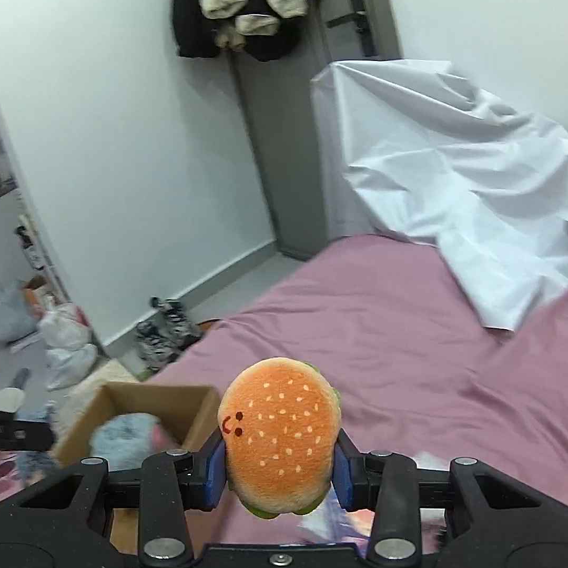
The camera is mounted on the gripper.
Question: In a per-half count of items, which half's total, left or right, does the box at <186, 411> not add to?
Answer: right

Question: If x were measured leftward from the right edge, which of the box at <186, 411> and the image centre would have the higher x, the centre or the object?
Answer: the object

